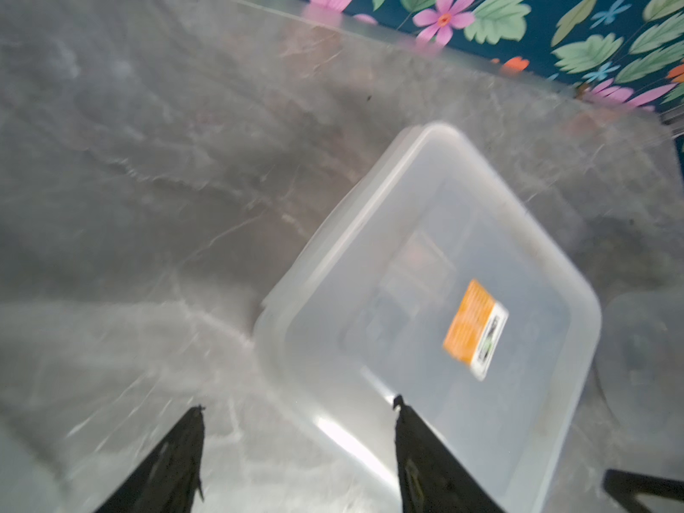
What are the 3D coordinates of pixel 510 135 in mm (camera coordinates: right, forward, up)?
(180, 341, 124)

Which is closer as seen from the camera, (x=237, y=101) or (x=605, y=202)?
(x=237, y=101)

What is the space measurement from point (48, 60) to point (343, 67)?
21.5 centimetres

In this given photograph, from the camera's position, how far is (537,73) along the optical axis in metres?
0.402

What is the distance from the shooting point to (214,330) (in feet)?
0.581

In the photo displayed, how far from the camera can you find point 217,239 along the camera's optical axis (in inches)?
7.35

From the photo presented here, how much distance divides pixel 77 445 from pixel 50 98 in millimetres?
195

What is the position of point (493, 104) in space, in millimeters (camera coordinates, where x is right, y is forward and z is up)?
(161, 337, 155)

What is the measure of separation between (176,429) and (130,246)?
0.139m

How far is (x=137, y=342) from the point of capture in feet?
0.515

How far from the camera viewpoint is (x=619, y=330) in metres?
0.358

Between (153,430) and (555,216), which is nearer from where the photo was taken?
(153,430)

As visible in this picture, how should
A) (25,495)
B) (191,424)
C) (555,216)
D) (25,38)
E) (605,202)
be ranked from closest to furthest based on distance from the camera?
(191,424) < (25,495) < (25,38) < (555,216) < (605,202)

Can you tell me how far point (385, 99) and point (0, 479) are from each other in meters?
0.355

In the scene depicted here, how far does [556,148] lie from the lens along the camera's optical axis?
37.3cm

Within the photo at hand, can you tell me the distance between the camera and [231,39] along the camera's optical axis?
0.217m

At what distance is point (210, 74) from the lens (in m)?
0.204

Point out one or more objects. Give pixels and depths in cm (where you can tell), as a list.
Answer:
- lidded square lunch box (420, 311)
- desk (86, 177): 15.9 cm
